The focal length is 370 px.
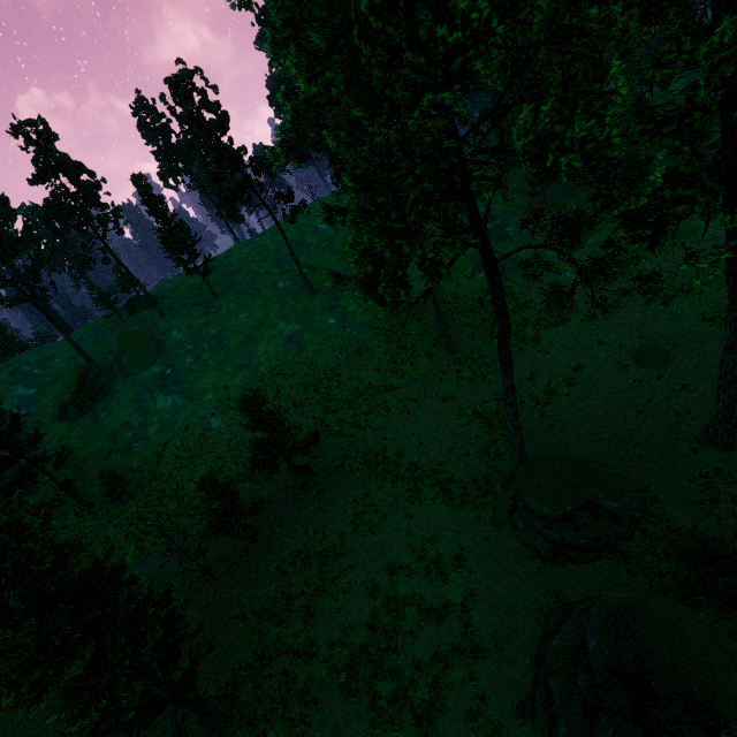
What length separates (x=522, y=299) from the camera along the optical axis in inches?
1336

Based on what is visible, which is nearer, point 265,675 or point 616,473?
point 265,675

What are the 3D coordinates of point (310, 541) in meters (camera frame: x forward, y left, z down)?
(22.34, 3.53, 10.51)

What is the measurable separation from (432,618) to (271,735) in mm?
8244

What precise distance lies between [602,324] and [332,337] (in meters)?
24.9

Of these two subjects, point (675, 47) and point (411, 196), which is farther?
point (675, 47)

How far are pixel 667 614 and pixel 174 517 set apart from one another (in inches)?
1175

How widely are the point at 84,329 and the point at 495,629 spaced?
62.7m

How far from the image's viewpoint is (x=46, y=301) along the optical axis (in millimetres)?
40594

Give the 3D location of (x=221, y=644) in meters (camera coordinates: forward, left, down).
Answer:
(19.02, 7.58, 14.23)

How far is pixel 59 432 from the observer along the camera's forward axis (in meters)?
39.3

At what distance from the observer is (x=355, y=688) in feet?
52.5

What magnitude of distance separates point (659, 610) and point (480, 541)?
329 inches

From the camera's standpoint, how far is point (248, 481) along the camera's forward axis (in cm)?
2928

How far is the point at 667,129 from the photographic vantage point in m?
10.9

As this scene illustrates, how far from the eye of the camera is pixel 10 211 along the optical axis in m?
54.5

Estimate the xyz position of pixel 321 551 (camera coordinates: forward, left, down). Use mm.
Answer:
(21781, 2757, 10789)

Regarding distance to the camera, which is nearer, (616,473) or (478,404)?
(616,473)

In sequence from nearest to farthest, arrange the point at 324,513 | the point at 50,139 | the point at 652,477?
the point at 652,477
the point at 324,513
the point at 50,139

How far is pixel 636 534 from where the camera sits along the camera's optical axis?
16.7 meters

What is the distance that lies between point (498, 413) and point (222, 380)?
93.5 feet

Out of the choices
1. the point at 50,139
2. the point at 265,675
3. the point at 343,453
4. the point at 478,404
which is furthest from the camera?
the point at 50,139

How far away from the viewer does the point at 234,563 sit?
22.8m
